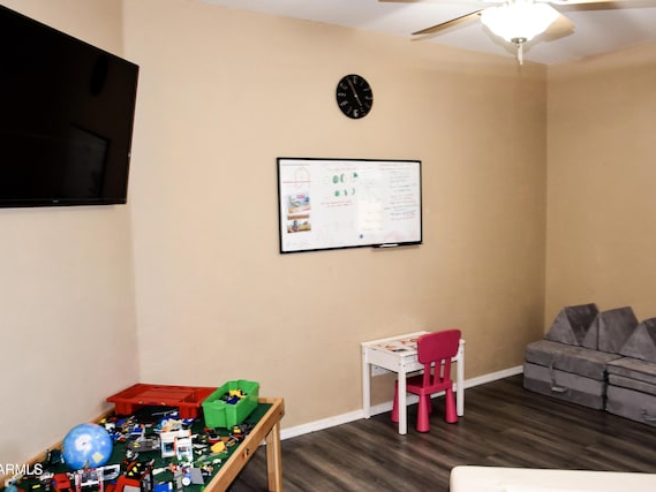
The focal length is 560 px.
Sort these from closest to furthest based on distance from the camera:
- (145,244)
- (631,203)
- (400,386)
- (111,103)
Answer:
1. (111,103)
2. (145,244)
3. (400,386)
4. (631,203)

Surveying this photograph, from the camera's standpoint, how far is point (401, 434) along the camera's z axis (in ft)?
12.3

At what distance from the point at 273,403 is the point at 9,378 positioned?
1.26 meters

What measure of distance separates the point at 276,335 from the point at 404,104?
197 cm

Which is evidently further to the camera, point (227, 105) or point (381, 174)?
point (381, 174)

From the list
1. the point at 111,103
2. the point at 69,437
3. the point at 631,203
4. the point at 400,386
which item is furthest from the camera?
the point at 631,203

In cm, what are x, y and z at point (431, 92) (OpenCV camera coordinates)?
(81, -120, 434)

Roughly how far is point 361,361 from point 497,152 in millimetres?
2160

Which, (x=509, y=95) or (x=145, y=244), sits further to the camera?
(x=509, y=95)

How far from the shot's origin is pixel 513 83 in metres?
4.84

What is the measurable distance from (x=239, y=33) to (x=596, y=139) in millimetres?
3179

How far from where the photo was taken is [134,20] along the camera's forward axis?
10.0 ft

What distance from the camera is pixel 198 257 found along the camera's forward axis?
335 centimetres

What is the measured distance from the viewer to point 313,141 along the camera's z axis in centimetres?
376

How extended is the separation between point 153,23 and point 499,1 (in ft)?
6.30

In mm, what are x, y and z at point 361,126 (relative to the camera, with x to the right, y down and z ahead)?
(239, -859, 3982)

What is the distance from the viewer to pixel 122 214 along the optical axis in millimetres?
3027

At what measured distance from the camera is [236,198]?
3.47 m

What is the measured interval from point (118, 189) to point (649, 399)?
3670 mm

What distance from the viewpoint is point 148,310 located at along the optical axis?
319cm

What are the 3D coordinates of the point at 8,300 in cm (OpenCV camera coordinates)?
(-122, 21, 212)

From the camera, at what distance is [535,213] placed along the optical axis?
5100 mm

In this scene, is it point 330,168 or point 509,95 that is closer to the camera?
point 330,168
